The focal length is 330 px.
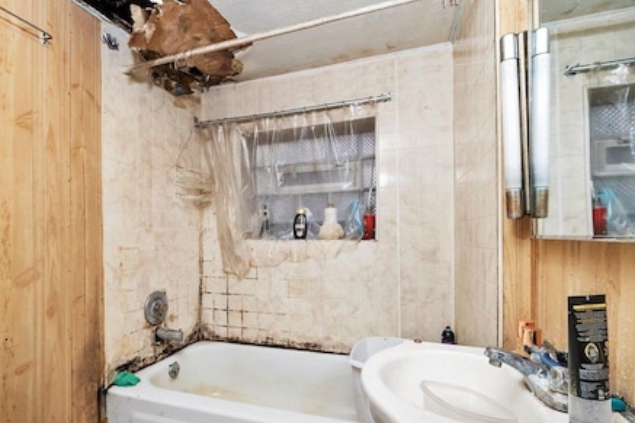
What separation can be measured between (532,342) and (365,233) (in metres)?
1.17

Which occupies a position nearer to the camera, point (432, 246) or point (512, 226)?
point (512, 226)

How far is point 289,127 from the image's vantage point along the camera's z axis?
2.17m

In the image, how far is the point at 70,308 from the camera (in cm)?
131

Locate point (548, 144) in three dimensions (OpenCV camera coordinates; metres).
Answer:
(0.59, -0.17, 0.91)

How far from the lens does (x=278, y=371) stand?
2.00 meters

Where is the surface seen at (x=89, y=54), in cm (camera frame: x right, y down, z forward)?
(-106, -72, 147)

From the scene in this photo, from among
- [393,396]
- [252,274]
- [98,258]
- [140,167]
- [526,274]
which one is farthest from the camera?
[252,274]

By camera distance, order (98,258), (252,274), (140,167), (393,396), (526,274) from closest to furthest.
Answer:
1. (393,396)
2. (526,274)
3. (98,258)
4. (140,167)
5. (252,274)

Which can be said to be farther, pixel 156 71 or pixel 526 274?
pixel 156 71

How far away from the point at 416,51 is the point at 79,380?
2392 millimetres

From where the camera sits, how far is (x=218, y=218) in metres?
2.19

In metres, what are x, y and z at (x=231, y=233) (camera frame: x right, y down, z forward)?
(-0.59, 0.15, 2.16)

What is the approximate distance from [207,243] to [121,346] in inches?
33.3

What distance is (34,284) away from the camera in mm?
1178

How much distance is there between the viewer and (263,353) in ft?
6.68

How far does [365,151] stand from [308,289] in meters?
0.96

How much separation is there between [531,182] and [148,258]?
1.76 meters

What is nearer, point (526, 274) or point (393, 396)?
point (393, 396)

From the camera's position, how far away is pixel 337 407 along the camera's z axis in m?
1.87

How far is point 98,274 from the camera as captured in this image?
1445 mm

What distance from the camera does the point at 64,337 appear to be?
1282 mm

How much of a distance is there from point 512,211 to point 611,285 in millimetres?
312
